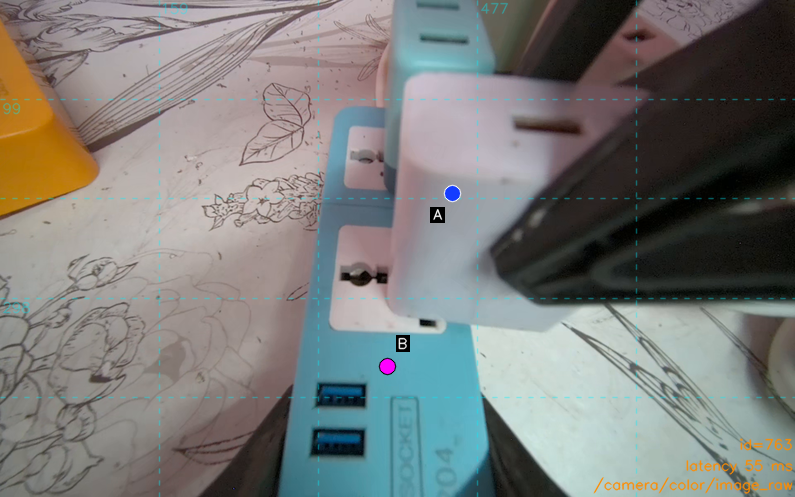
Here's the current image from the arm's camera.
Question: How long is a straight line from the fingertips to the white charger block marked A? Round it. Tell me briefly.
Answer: My estimate: 8 cm.

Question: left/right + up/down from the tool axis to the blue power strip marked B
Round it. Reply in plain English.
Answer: Needs 0 cm to the right and 3 cm up to point at the blue power strip marked B.

